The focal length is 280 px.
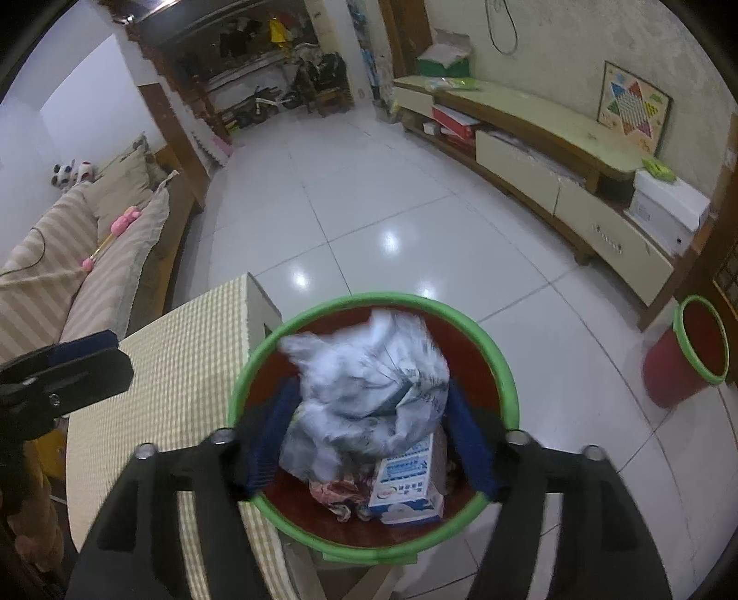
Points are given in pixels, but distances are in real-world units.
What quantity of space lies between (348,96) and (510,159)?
233.8 cm

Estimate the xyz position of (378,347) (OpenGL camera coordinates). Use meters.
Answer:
(0.003, -0.013, -0.102)

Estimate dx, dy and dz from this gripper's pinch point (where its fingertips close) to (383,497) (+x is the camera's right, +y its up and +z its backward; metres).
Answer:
(0.010, -0.107, -0.056)

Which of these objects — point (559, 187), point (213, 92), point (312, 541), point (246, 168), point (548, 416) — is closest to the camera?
point (312, 541)

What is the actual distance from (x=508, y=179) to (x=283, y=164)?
1.548 metres

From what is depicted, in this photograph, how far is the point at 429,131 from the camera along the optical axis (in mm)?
1382

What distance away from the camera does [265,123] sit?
3171mm

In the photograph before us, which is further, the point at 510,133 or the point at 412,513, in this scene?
the point at 510,133

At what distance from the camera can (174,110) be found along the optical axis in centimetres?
151.5

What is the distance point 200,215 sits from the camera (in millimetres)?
1681

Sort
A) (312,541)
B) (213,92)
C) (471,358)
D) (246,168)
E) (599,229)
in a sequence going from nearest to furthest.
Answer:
(312,541)
(471,358)
(599,229)
(246,168)
(213,92)

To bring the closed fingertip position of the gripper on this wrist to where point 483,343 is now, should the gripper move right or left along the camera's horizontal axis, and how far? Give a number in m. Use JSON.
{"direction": "right", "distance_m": 0.092}

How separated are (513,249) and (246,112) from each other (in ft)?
14.024

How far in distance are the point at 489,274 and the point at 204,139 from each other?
282.5cm

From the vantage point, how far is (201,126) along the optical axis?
2090mm

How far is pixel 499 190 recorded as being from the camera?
110.3 centimetres

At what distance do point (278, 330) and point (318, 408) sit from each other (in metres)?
0.196

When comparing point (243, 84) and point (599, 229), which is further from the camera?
point (243, 84)

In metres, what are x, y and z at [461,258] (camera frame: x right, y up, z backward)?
(0.312, 0.179, -0.918)

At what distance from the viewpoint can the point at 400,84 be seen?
1334 millimetres

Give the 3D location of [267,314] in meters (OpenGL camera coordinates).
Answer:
(-0.159, -0.005, -0.428)

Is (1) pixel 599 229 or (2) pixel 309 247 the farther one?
(2) pixel 309 247

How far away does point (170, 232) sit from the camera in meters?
1.174

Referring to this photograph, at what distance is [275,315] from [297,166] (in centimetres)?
162.1

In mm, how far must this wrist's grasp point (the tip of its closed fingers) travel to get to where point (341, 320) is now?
169

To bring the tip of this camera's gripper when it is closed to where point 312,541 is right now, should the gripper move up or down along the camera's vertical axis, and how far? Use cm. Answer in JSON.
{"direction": "down", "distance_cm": 13.8}

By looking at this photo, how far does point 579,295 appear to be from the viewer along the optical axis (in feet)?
2.388
